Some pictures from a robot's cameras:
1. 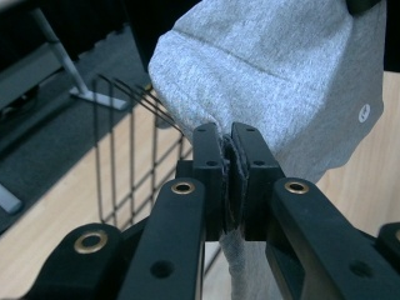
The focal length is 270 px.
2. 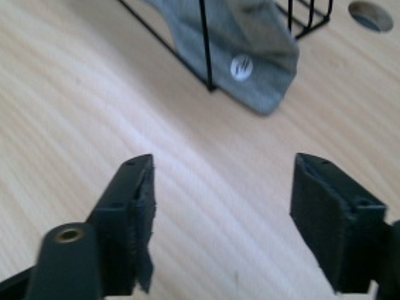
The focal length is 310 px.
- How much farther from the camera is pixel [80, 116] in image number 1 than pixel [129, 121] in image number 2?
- 58.8 inches.
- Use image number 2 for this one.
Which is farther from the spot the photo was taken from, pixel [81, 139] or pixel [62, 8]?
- Pixel [62, 8].
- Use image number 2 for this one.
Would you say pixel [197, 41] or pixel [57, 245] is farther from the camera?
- Pixel [197, 41].
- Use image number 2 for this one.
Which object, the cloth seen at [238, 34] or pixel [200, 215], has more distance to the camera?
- The cloth seen at [238, 34].
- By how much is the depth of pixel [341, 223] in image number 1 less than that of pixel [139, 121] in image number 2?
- 5.9 inches.
